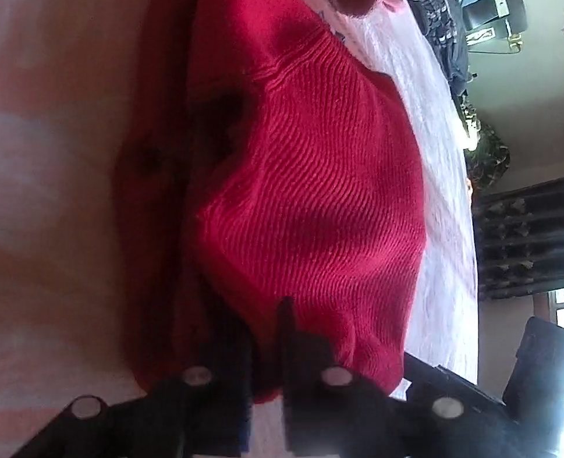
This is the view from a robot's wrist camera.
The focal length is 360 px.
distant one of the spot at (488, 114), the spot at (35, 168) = spot at (488, 114)
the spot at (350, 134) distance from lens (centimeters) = 16.7
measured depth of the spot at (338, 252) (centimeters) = 14.5
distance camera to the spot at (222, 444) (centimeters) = 6.6
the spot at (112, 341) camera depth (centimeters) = 9.3
